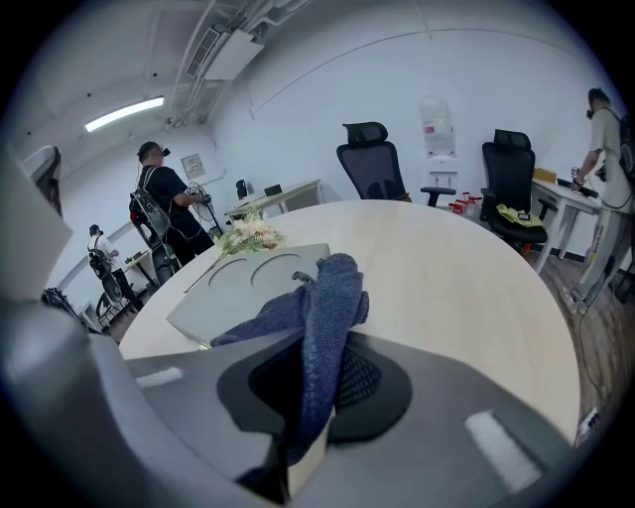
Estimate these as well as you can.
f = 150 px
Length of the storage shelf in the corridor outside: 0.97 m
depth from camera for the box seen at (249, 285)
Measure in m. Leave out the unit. 0.201
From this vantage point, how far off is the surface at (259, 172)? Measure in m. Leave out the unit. 2.488
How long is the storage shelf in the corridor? The storage shelf in the corridor is 0.97 m long.
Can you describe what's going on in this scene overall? A gripper is holding a dark blue cloth over a round table in a white-walled room, with a bunch of flowers lying near the table's edge. Several people wearing caps and carrying packs are standing at other tables around the room. Two black office chairs stand behind the round table.
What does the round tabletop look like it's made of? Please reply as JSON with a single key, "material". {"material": "light-coloured wood or wood laminate"}
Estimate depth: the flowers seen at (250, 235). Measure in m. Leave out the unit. 0.374
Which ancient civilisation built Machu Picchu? The Inca
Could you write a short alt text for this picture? Fisheye view of a gripper holding a piece of fabric above a round table in a busy workroom.
